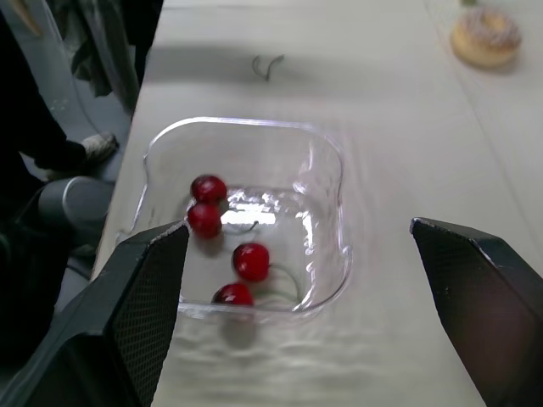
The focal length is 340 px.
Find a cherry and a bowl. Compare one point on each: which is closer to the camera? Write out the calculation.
Cherry: pixel (251, 256), depth: about 25.8 cm
Bowl: pixel (280, 169), depth: about 33.2 cm
Depths: 25.8 < 33.2
Answer: cherry
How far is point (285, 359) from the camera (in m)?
0.241
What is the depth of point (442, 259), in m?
0.086
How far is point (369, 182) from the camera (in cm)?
32.4
